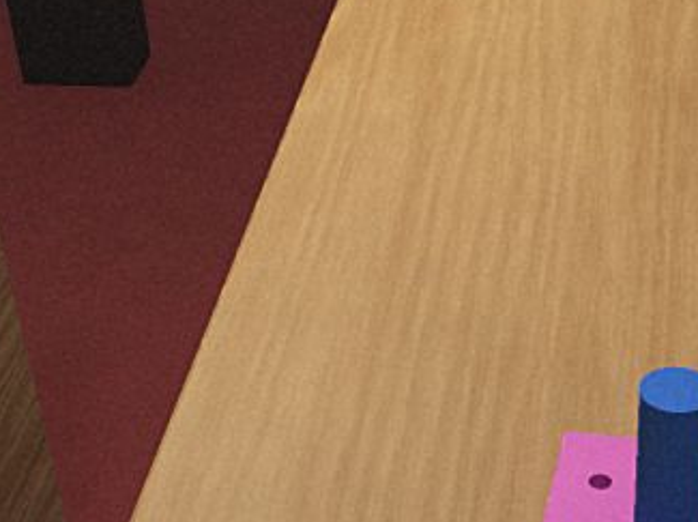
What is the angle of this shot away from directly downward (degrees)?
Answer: 58
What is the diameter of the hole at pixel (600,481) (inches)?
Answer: 0.3
